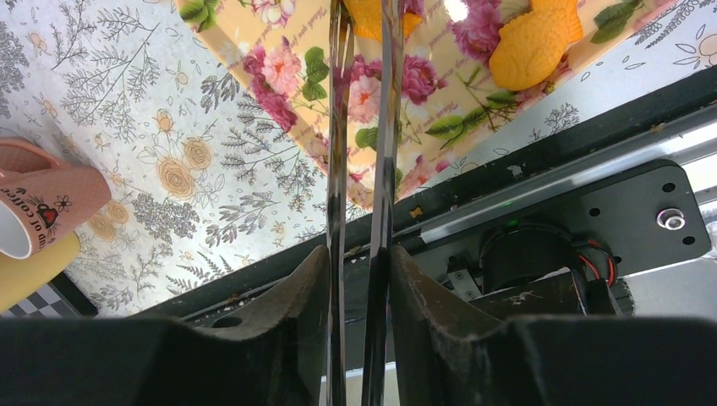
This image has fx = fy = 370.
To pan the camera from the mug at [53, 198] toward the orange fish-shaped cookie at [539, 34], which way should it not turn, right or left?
left
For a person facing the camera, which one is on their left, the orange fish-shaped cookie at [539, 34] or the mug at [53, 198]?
the orange fish-shaped cookie
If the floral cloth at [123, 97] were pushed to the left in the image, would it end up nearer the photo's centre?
no
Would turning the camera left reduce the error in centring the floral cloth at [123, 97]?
yes
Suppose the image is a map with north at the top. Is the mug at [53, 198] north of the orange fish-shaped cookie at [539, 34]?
no
